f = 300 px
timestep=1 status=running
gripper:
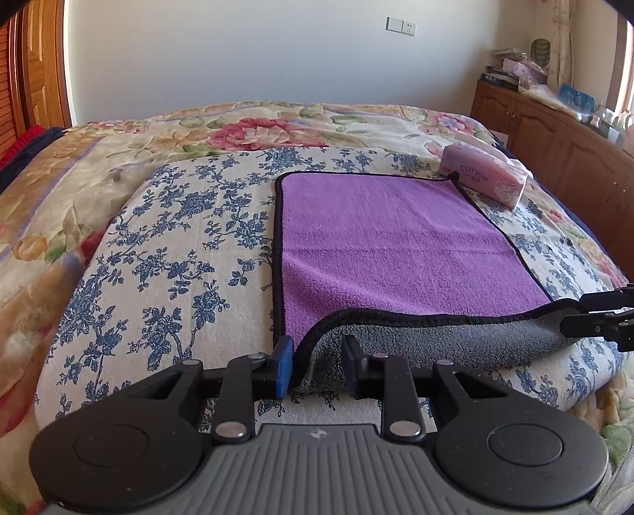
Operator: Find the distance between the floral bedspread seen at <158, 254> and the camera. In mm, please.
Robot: Roughly 261 millimetres.
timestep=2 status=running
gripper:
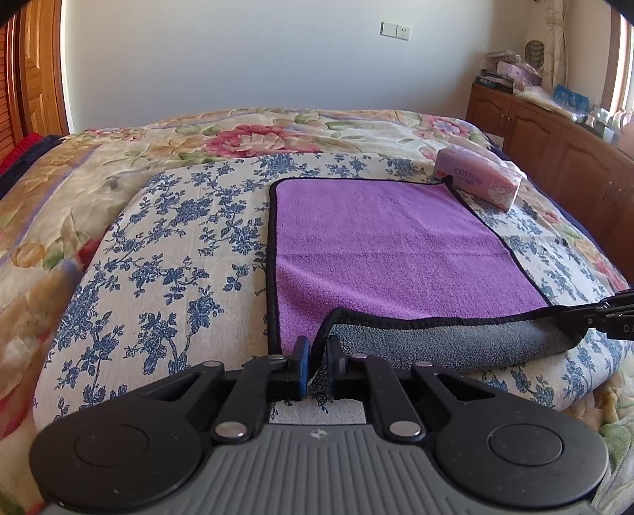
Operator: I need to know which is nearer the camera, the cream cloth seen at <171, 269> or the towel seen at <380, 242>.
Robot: The cream cloth.
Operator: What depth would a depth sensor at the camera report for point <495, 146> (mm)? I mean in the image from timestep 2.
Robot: Roughly 825 millimetres.
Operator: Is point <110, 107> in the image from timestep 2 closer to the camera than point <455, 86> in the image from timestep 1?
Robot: Yes.
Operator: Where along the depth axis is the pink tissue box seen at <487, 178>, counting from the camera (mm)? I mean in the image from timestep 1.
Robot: Roughly 417 millimetres.
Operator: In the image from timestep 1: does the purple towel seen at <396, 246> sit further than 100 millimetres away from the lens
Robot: Yes.
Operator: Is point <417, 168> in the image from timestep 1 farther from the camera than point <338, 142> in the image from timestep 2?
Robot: No.
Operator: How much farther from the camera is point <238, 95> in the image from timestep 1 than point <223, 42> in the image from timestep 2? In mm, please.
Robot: 227 millimetres.
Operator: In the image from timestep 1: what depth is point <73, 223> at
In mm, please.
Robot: Roughly 323 millimetres.
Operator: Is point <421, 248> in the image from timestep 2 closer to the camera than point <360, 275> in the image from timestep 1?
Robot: No.
